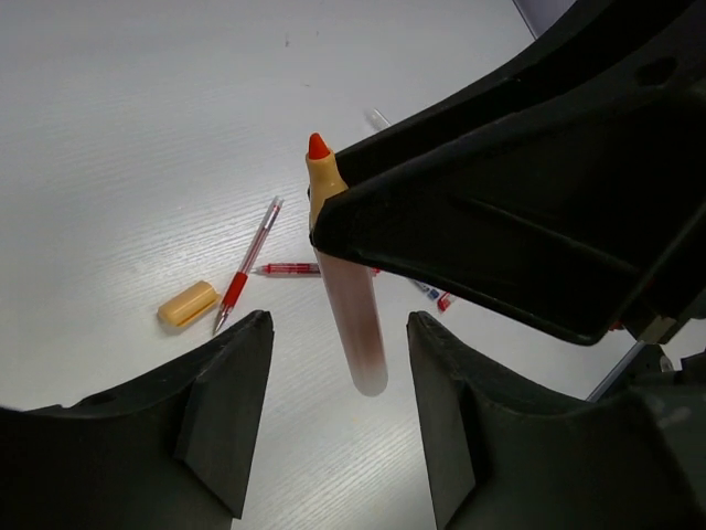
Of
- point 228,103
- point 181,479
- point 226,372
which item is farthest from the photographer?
point 228,103

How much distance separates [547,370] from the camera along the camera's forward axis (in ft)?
1.611

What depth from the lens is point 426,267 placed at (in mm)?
111

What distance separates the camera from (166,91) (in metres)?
0.374

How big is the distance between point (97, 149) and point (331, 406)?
278mm

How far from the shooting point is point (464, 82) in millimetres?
574

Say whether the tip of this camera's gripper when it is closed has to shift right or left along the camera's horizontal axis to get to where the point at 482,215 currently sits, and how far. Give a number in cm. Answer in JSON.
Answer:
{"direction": "right", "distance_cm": 3.6}

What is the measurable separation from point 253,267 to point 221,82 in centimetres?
18.2

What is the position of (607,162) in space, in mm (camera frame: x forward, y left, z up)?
(91, -53, 23)

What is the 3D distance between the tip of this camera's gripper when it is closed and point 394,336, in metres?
0.268

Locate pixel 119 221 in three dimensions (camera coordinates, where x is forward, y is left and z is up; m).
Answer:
(0.327, 0.181, 0.038)

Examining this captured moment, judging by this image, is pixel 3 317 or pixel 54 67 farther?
pixel 54 67

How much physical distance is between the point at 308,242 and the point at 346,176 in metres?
0.276

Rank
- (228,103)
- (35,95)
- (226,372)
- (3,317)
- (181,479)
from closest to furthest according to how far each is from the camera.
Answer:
1. (181,479)
2. (226,372)
3. (3,317)
4. (35,95)
5. (228,103)

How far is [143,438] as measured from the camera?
63 millimetres

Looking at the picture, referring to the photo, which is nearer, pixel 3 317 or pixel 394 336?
pixel 3 317

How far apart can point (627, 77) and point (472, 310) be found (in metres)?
0.392

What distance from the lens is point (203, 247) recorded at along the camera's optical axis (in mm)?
351

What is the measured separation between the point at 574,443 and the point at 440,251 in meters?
0.067

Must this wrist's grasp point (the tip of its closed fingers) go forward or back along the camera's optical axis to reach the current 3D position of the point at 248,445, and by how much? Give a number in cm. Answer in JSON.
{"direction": "back", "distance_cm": 2.8}

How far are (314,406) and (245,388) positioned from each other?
25.1 cm

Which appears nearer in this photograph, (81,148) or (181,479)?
(181,479)

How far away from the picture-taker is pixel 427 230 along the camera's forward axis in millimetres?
105

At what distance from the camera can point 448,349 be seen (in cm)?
10.4

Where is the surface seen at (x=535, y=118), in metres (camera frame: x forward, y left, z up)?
(0.094, -0.039, 0.033)

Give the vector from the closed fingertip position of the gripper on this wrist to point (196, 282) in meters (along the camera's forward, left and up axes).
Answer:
(0.191, 0.120, 0.008)

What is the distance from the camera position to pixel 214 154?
14.90 inches
